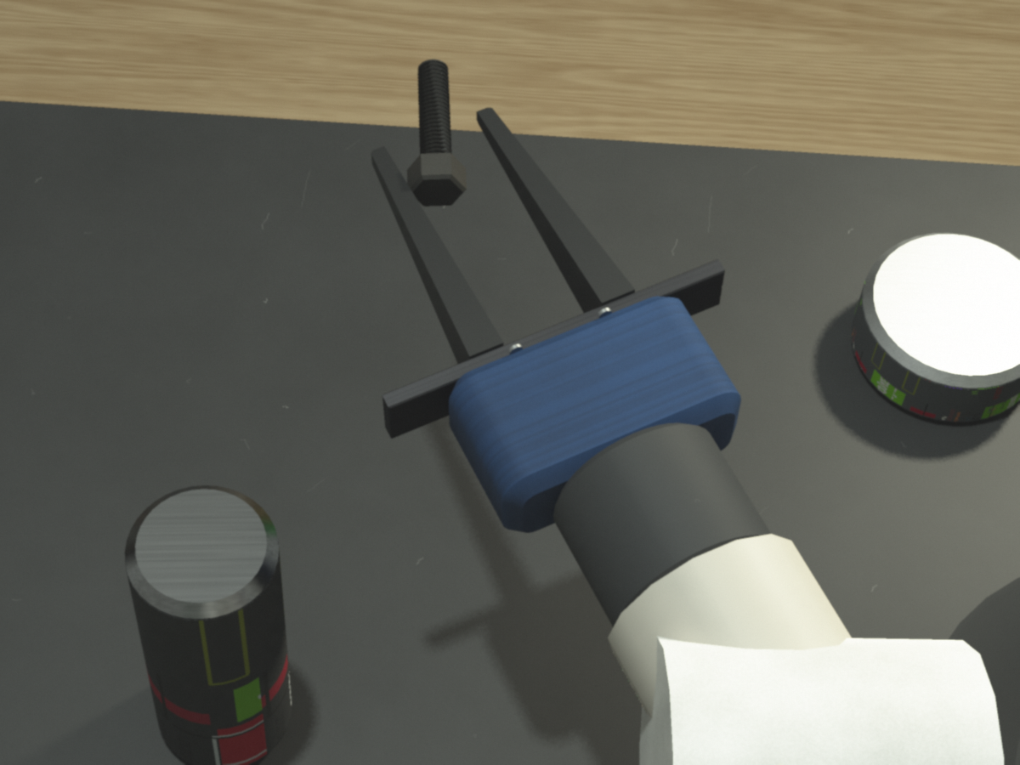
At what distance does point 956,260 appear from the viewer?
0.932 metres

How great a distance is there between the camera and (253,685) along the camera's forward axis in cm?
76.1

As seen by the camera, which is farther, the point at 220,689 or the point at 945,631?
the point at 945,631

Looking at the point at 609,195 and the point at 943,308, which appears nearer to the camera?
the point at 943,308

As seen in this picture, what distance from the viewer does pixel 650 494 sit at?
661 mm

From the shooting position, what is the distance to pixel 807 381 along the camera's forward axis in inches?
36.74

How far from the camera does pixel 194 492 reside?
2.392 feet

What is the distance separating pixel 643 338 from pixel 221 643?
0.593 ft

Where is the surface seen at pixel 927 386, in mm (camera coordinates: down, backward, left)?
(2, -903, -181)

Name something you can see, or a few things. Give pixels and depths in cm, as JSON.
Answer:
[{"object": "can", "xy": [942, 327], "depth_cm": 91.0}]

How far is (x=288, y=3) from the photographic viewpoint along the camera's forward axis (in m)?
1.919

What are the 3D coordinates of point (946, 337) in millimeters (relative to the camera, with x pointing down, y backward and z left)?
(-20, -907, -190)

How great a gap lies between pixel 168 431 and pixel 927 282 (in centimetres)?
34.0

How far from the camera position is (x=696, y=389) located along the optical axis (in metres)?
0.694

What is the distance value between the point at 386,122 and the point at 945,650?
4.177 ft

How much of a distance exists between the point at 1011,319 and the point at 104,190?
16.48 inches

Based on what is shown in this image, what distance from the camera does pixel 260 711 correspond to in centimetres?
78.1
